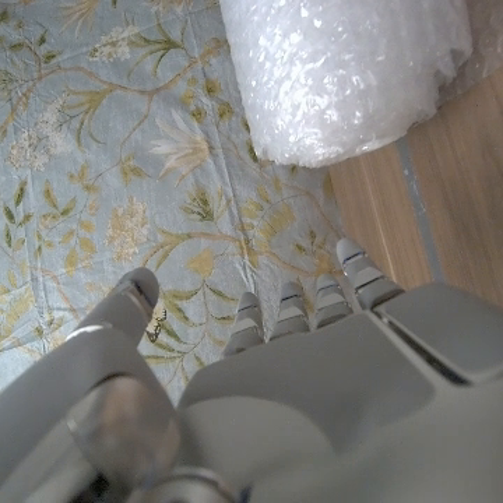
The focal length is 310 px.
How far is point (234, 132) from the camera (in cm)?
51.4
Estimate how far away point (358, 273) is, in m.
0.122
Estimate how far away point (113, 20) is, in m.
0.585
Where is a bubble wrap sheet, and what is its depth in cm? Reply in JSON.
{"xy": [344, 63], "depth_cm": 14.3}
